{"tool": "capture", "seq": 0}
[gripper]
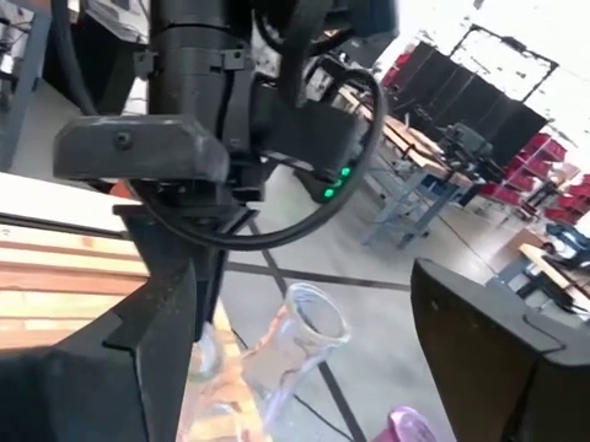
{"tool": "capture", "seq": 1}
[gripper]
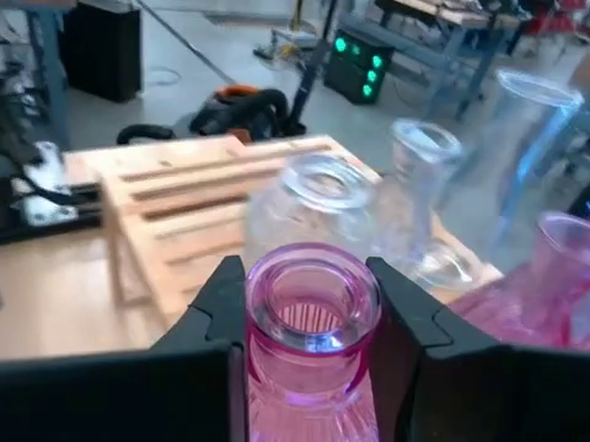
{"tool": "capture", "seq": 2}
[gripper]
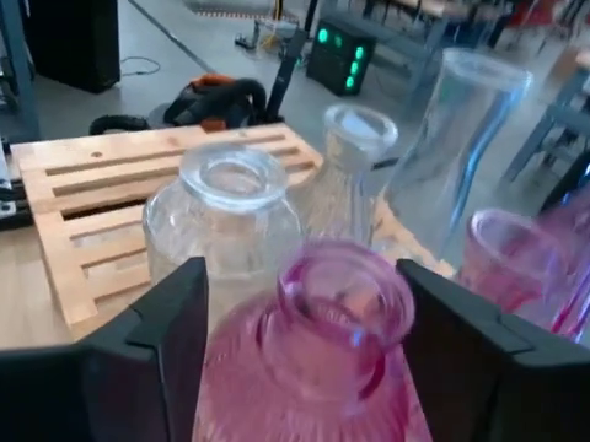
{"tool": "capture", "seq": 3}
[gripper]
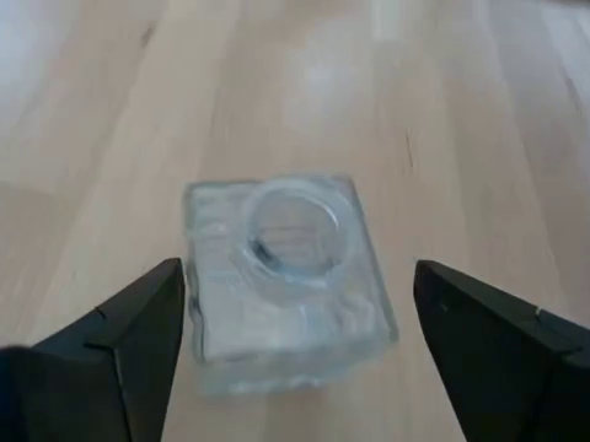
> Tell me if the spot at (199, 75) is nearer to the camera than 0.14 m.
No
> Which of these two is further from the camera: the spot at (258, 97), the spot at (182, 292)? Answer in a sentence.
Measured from the camera, the farther of the spot at (258, 97) and the spot at (182, 292) is the spot at (258, 97).
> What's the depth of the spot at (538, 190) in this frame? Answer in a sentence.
In camera coordinates, the spot at (538, 190) has a depth of 0.23 m.
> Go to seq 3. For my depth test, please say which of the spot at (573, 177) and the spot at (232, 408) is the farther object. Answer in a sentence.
Depth comparison of the spot at (573, 177) and the spot at (232, 408): the farther is the spot at (573, 177).
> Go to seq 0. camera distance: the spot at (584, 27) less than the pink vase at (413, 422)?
No
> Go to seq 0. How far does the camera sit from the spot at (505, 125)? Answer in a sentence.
The spot at (505, 125) is at a depth of 4.14 m.
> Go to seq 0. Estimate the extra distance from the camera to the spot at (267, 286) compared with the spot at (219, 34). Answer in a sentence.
The spot at (267, 286) is farther from the camera than the spot at (219, 34) by 1.99 m.
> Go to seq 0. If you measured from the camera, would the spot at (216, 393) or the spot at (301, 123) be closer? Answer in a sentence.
In the comparison between the spot at (216, 393) and the spot at (301, 123), the closer to the camera is the spot at (301, 123).
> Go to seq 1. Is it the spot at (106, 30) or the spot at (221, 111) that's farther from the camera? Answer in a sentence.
Measured from the camera, the farther of the spot at (106, 30) and the spot at (221, 111) is the spot at (106, 30).
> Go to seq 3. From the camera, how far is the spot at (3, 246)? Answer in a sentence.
The estimated depth of the spot at (3, 246) from the camera is 0.16 m.
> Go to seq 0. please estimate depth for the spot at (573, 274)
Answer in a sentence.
Relative to the camera, the spot at (573, 274) sits at a depth of 2.53 m.
